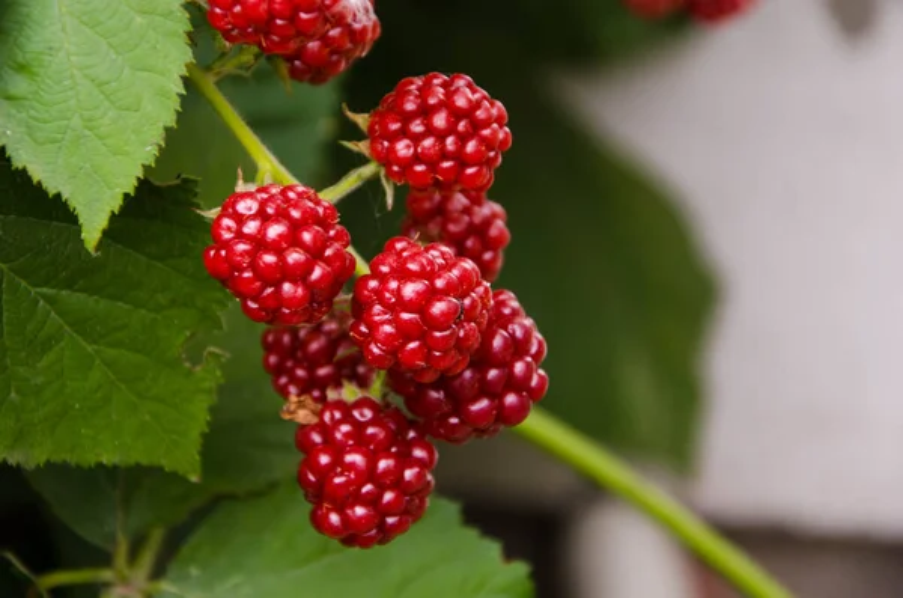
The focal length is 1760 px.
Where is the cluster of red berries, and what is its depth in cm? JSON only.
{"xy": [389, 312], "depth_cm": 22.3}
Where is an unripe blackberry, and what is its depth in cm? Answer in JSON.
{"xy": [485, 380], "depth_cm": 23.6}
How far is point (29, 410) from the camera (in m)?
0.250
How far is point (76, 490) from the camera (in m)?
0.308
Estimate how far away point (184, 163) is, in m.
0.305
